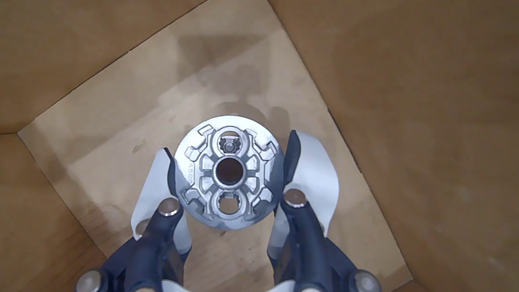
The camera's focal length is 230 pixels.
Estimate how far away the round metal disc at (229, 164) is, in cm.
11.1
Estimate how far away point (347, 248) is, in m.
0.193
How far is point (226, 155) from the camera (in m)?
0.105
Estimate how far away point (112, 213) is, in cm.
18.2
